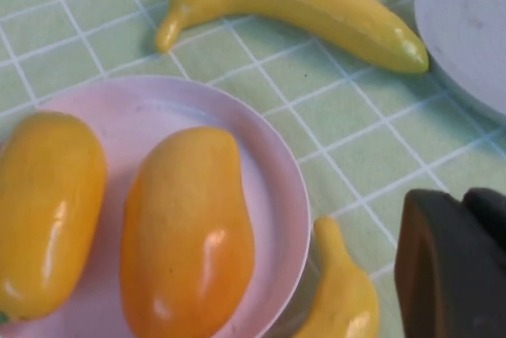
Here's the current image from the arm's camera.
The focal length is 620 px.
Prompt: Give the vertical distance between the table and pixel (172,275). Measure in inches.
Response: 2.4

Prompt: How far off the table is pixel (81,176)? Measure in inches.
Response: 2.1

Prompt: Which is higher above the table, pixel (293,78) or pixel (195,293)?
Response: pixel (195,293)

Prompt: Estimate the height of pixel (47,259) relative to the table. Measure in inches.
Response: 2.2

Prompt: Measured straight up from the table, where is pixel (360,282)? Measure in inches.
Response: 1.1

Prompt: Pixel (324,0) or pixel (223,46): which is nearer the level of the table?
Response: pixel (223,46)

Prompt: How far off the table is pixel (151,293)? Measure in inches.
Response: 2.2

